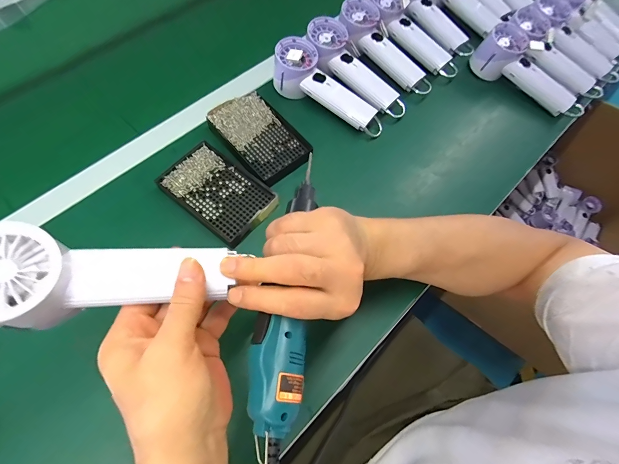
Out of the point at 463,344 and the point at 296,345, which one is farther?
the point at 463,344

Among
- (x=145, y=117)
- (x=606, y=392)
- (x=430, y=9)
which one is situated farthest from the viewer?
(x=145, y=117)

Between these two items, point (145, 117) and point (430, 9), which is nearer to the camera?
point (430, 9)

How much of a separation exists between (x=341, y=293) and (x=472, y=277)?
0.596 feet

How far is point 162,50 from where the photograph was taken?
38.45 inches

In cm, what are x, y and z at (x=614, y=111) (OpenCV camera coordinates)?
(91.4, -36.3, 94.8)

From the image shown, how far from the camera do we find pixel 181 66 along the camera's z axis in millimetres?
1092

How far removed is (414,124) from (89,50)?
2.850 feet

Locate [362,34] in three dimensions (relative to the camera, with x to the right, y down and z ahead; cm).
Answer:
(8.6, -32.5, 51.8)

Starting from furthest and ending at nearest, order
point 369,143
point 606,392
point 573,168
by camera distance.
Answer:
1. point 573,168
2. point 369,143
3. point 606,392

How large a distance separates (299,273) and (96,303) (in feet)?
0.469

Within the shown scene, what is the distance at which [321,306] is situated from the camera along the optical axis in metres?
0.230

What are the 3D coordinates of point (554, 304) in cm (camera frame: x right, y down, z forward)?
(23.6, 7.0, 30.5)

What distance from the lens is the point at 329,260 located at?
0.230m

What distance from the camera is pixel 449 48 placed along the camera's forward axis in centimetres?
57.2

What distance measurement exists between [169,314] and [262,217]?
219 millimetres

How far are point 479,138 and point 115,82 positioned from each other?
990 mm

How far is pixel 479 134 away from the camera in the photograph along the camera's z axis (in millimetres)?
501

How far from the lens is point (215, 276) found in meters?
0.241

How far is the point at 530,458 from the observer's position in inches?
10.25

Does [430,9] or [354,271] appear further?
[430,9]

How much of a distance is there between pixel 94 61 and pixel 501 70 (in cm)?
98.5

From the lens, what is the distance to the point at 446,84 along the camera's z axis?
1.782 feet
